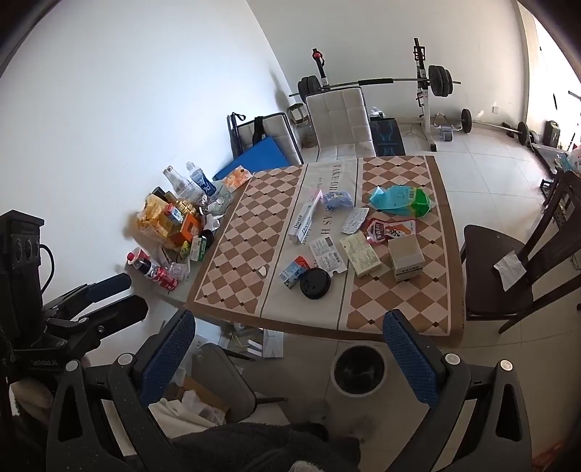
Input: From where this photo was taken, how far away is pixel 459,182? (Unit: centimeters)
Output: ~144.2 centimeters.
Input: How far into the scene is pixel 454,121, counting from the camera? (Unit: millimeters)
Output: ~1796 millimeters.
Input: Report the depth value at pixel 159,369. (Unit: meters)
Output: ~0.073 meters.
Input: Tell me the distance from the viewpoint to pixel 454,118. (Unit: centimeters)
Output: ~179.6 centimeters.
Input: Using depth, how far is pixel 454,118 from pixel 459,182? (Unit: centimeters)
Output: ~119.7 centimeters.
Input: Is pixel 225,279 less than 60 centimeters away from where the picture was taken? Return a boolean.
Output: False
